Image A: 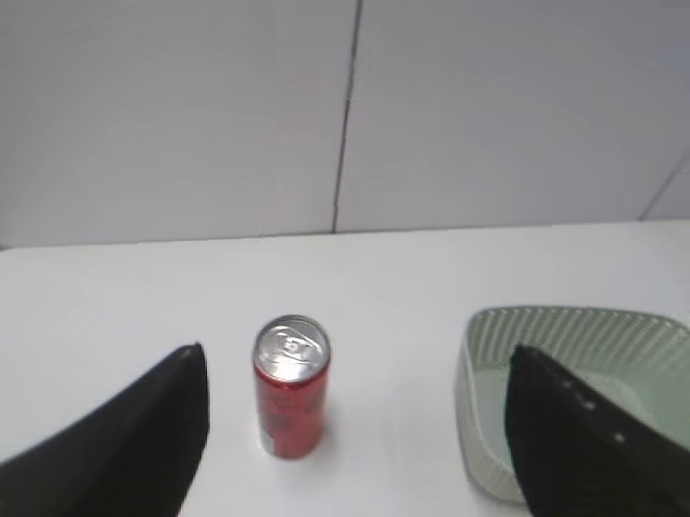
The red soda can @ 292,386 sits 36.0 centimeters from the camera.
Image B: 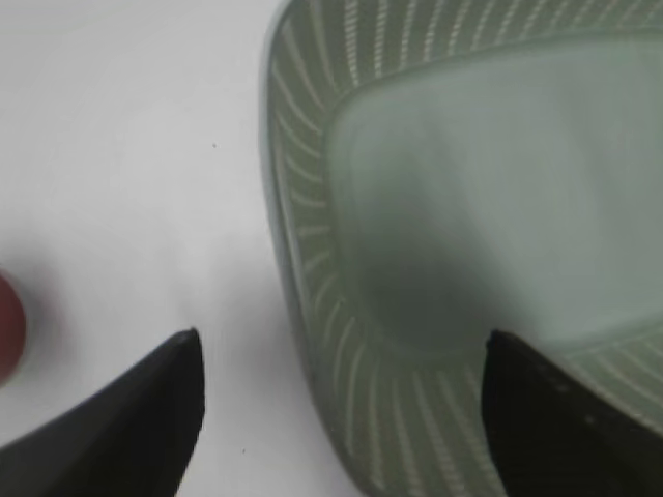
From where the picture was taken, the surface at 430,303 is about 21.6 centimeters away.
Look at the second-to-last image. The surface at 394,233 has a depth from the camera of 66.5 centimeters.
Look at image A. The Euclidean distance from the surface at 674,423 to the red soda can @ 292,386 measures 34.8 centimeters.
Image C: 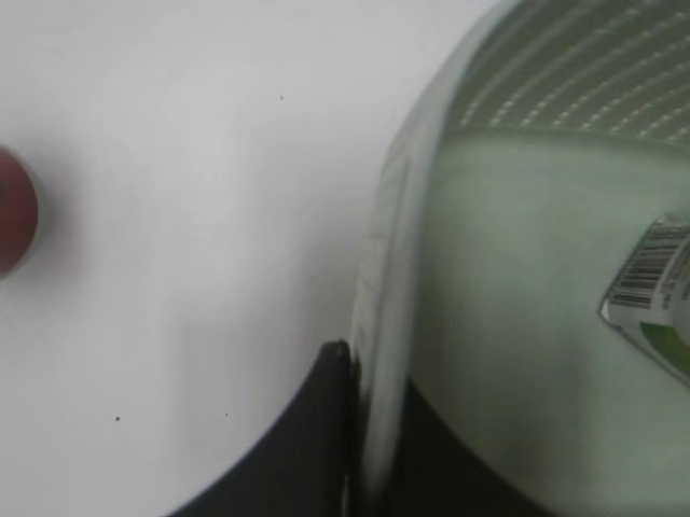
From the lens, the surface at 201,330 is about 21.7 centimeters away.
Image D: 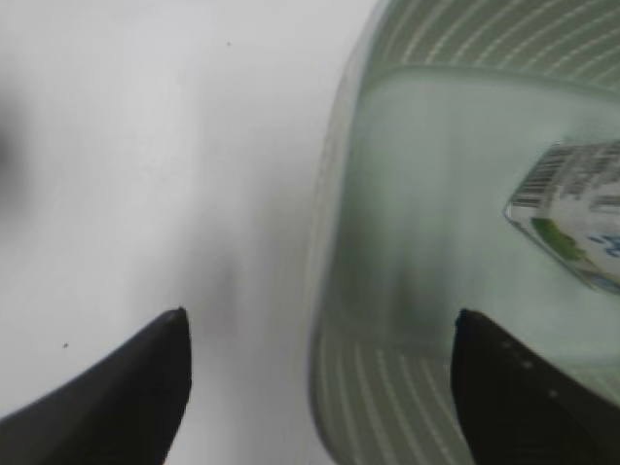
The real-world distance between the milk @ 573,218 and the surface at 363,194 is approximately 7.9 centimeters.
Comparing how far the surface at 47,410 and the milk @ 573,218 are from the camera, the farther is the milk @ 573,218.
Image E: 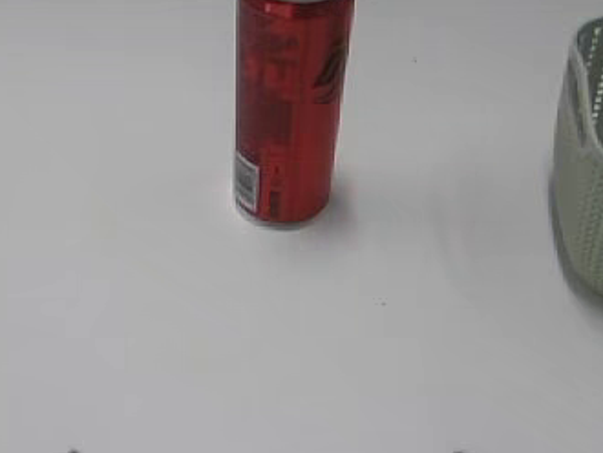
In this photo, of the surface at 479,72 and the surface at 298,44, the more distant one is the surface at 479,72.
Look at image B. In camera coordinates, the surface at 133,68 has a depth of 22.5 centimeters.
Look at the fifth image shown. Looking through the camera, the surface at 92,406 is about 42.2 centimeters away.
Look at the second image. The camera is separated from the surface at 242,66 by 22.5 centimeters.
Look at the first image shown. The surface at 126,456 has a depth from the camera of 8.1 centimeters.
